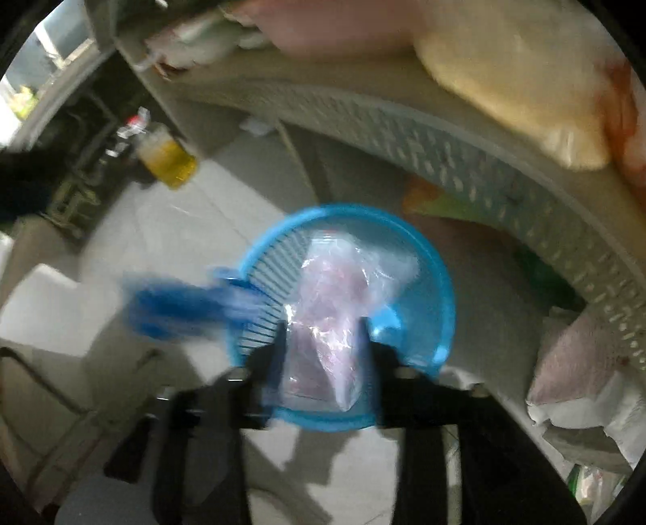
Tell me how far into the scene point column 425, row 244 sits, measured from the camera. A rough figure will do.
24 centimeters, roughly.
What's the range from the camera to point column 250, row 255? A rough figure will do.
Looks like 29 centimeters.
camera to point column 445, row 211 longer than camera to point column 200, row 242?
No.
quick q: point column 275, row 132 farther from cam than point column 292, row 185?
Yes.
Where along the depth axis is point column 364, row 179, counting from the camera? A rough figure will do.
56 centimeters from the camera.
